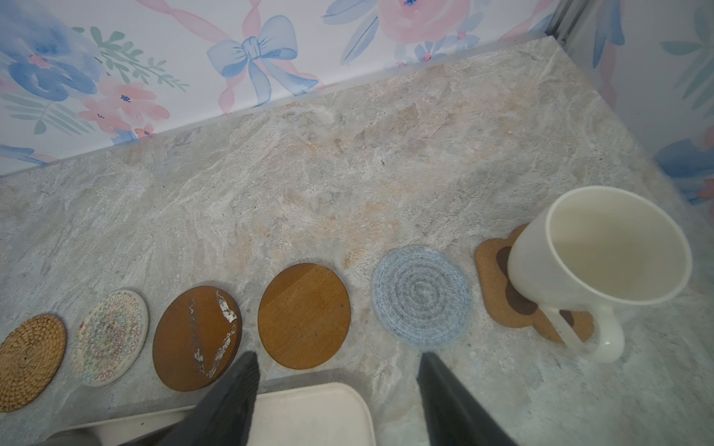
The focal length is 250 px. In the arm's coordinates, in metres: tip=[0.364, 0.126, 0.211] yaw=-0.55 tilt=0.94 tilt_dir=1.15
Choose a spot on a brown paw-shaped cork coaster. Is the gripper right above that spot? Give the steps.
Brown paw-shaped cork coaster: pixel (493, 278)
Spot straight below the gripper: (368, 359)
Offset right in the image: about 0.142 m
Offset up in the image: about 0.073 m
Image right, in the arm's axes = (cos(yaw), sin(yaw)) = (cos(-0.55), sin(-0.55)) = (0.853, -0.523)
Image up, in the arm's axes = (-sin(yaw), cos(yaw)) = (0.523, 0.853)
Move = offset right * image right + offset up * image up = 0.142 * (0.853, -0.523) + 0.073 * (0.523, 0.853) = (0.159, -0.012) m
New position = tip + move = (0.364, 0.126) + (0.159, -0.012) = (0.523, 0.114) m
Distance to move = sqrt(0.159^2 + (-0.012)^2) = 0.159 m
Lined up (within 0.02 m)? 0.159 >= 0.02, so no
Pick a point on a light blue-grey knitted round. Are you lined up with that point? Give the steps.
Light blue-grey knitted round: pixel (421, 296)
Spot straight below the gripper: (368, 359)
Offset right in the image: about 0.063 m
Offset up in the image: about 0.058 m
Image right, in the arm's axes = (cos(yaw), sin(yaw)) = (cos(-0.55), sin(-0.55)) = (0.853, -0.523)
Image up, in the arm's axes = (-sin(yaw), cos(yaw)) = (0.523, 0.853)
Move = offset right * image right + offset up * image up = 0.063 * (0.853, -0.523) + 0.058 * (0.523, 0.853) = (0.084, 0.017) m
New position = tip + move = (0.364, 0.126) + (0.084, 0.017) = (0.448, 0.143) m
Distance to move = sqrt(0.084^2 + 0.017^2) = 0.086 m
Lined up (within 0.02 m)? 0.086 >= 0.02, so no
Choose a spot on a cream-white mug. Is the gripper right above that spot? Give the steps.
Cream-white mug: pixel (602, 251)
Spot straight below the gripper: (368, 359)
Offset right in the image: about 0.214 m
Offset up in the image: about 0.078 m
Image right, in the arm's axes = (cos(yaw), sin(yaw)) = (cos(-0.55), sin(-0.55)) = (0.853, -0.523)
Image up, in the arm's axes = (-sin(yaw), cos(yaw)) = (0.523, 0.853)
Move = offset right * image right + offset up * image up = 0.214 * (0.853, -0.523) + 0.078 * (0.523, 0.853) = (0.223, -0.045) m
New position = tip + move = (0.364, 0.126) + (0.223, -0.045) = (0.587, 0.081) m
Distance to move = sqrt(0.223^2 + (-0.045)^2) = 0.227 m
Lined up (within 0.02 m)? 0.227 >= 0.02, so no
